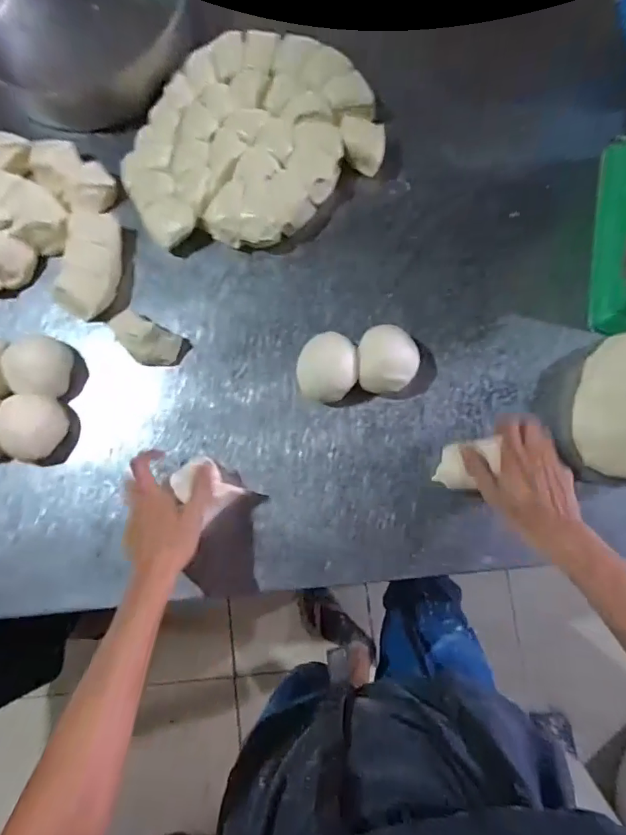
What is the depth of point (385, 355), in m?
0.532
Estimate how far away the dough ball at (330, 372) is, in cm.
55.8
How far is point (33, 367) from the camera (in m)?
0.564
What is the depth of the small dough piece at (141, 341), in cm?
57.7
